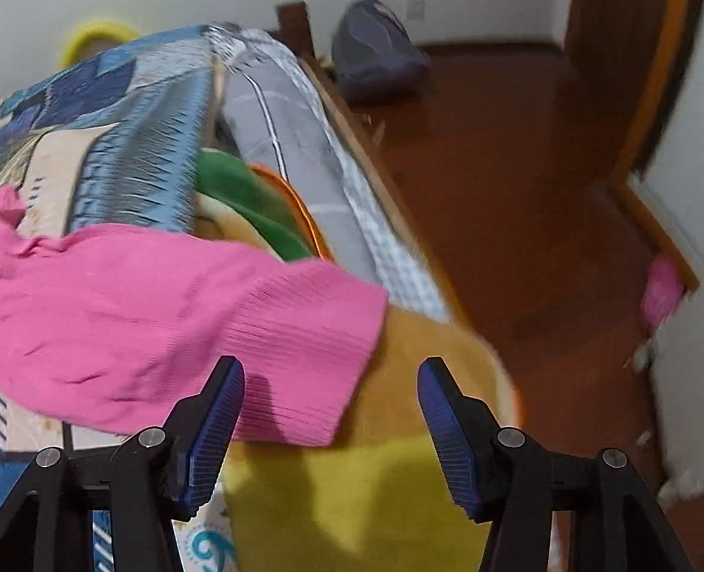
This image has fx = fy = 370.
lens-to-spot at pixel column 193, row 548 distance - 12 centimeters
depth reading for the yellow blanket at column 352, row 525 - 13 centimeters
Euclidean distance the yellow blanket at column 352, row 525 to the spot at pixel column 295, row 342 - 8 centimeters
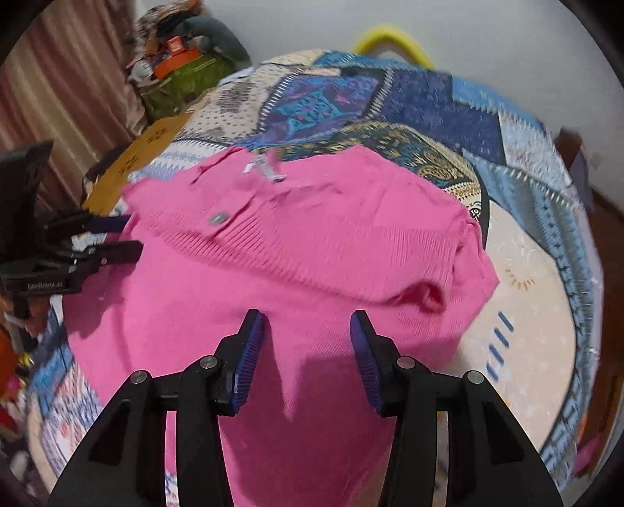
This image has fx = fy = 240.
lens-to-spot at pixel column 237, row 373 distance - 7 centimeters
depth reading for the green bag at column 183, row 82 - 95 centimeters
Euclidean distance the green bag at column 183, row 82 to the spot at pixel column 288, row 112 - 115 centimeters
